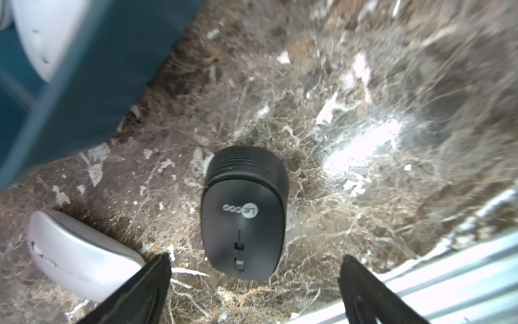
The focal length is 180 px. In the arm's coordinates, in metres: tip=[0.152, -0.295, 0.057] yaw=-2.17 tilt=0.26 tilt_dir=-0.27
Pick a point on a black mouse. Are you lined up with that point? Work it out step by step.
Black mouse: at (243, 213)
Where the gripper would land: (256, 240)
Error right in the image ≈ -0.007 m
Error up in the image ≈ 0.018 m
Image right, in the arm's axes = (cos(yaw), sin(yaw)) = (cos(-2.17), sin(-2.17)) = (-0.564, -0.826)
Image up, in the arm's axes = (-sin(yaw), cos(yaw)) = (0.826, -0.564)
Move = error right * image right + error up * image up = -0.007 * (-0.564, -0.826) + 0.018 * (0.826, -0.564) = (0.019, -0.004) m
Goal = tip + move = (0.152, -0.295) + (0.019, -0.004) = (0.171, -0.299) m
Length of the move = sqrt(0.019^2 + (-0.004)^2) = 0.019 m
Lined up (within 0.02 m)? 0.019 < 0.02, so yes
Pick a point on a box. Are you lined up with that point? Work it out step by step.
Box: at (92, 70)
Where the gripper would land: (256, 240)
Error right in the image ≈ -0.063 m
Error up in the image ≈ 0.087 m
Image right, in the arm's axes = (cos(yaw), sin(yaw)) = (cos(-2.17), sin(-2.17)) = (-0.564, -0.826)
Image up, in the arm's axes = (-sin(yaw), cos(yaw)) = (0.826, -0.564)
Move = error right * image right + error up * image up = -0.063 * (-0.564, -0.826) + 0.087 * (0.826, -0.564) = (0.107, 0.003) m
Goal = tip + move = (0.152, -0.295) + (0.107, 0.003) = (0.259, -0.292) m
Length of the move = sqrt(0.107^2 + 0.003^2) = 0.107 m
Lined up (within 0.02 m)? 0.107 >= 0.02, so no
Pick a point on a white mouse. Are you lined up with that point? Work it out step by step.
White mouse: at (81, 252)
Where the gripper would land: (256, 240)
Error right in the image ≈ -0.139 m
Error up in the image ≈ -0.027 m
Image right, in the arm's axes = (cos(yaw), sin(yaw)) = (cos(-2.17), sin(-2.17)) = (-0.564, -0.826)
Image up, in the arm's axes = (-sin(yaw), cos(yaw)) = (0.826, -0.564)
Move = error right * image right + error up * image up = -0.139 * (-0.564, -0.826) + (-0.027) * (0.826, -0.564) = (0.056, 0.130) m
Goal = tip + move = (0.152, -0.295) + (0.056, 0.130) = (0.208, -0.165) m
Length of the move = sqrt(0.056^2 + 0.130^2) = 0.142 m
Lined up (within 0.02 m)? 0.142 >= 0.02, so no
